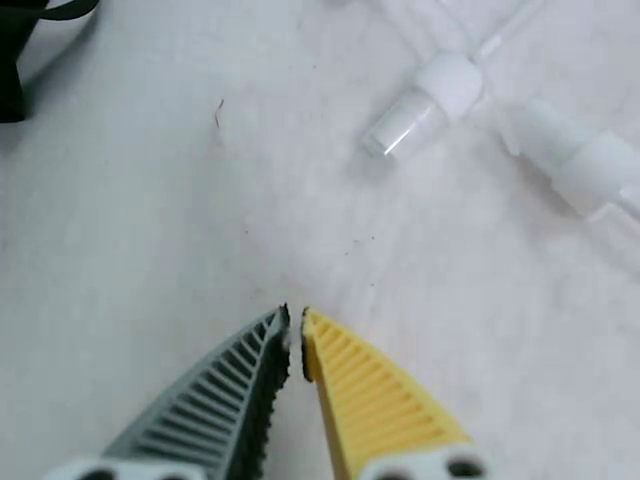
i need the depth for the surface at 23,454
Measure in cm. Approximately 17.8cm
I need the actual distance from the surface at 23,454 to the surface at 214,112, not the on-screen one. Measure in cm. Approximately 16.1cm
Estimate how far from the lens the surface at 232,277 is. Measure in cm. Approximately 17.8cm
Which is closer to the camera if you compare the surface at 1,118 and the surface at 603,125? The surface at 603,125
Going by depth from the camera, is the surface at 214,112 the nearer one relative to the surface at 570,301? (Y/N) N
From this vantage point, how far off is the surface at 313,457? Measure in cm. Approximately 15.2cm
